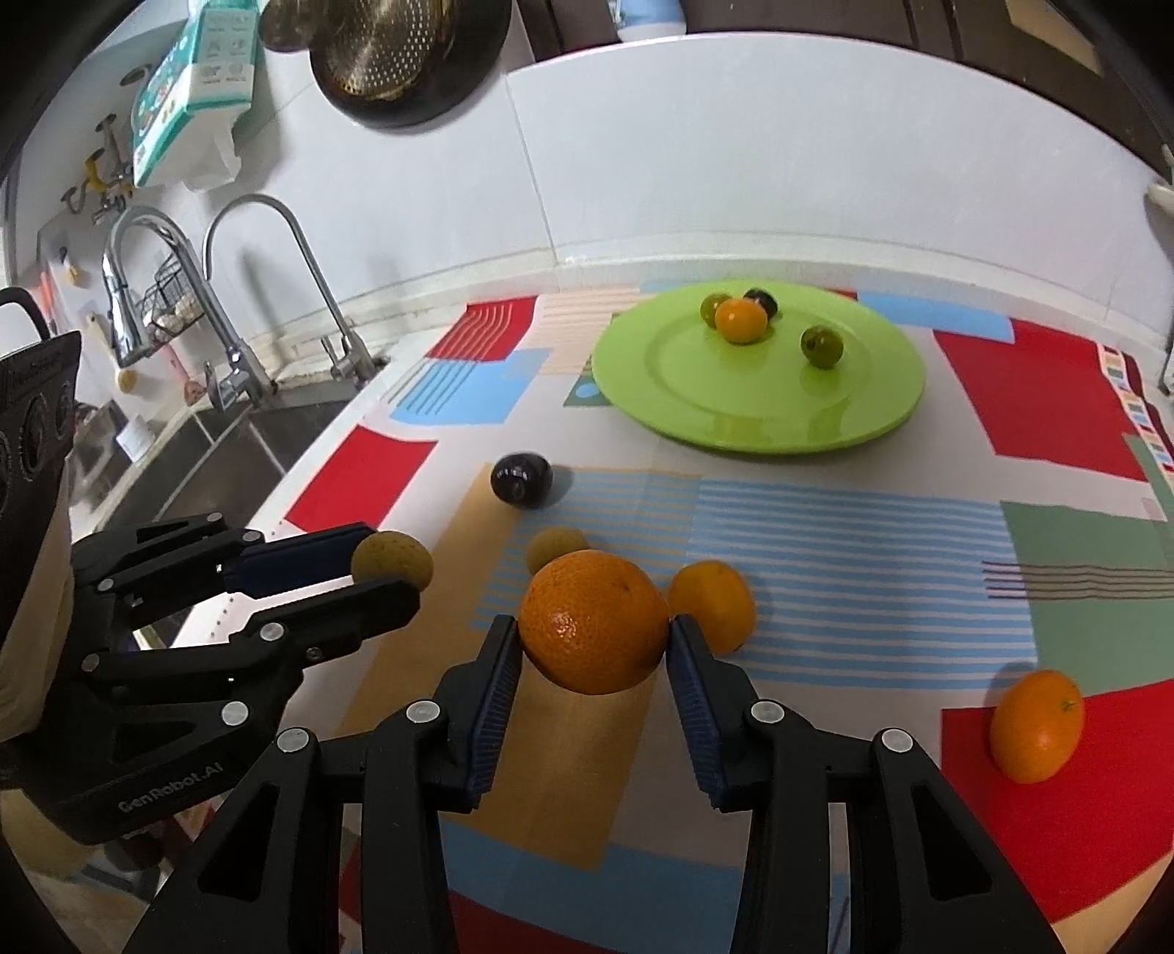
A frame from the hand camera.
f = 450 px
Input: Order the large orange at (595, 622) and the dark plum by distance to the camera: which is closest?
Output: It looks like the large orange is nearer.
Input: I'd like the distance from the camera to the green plate. Round it.
Output: Approximately 23 centimetres.
Input: Would you mind estimating how wide the dark plum is? Round it.
Output: 3 centimetres, roughly.
Input: Compare the patterned cloth with the small orange at (715, 603): which one is closer to the camera?
Output: It looks like the small orange is nearer.
Input: If I drew a straight line from the green plate at (756, 417) to the large orange at (595, 622), how long would it be? Round it.
Output: approx 18 centimetres
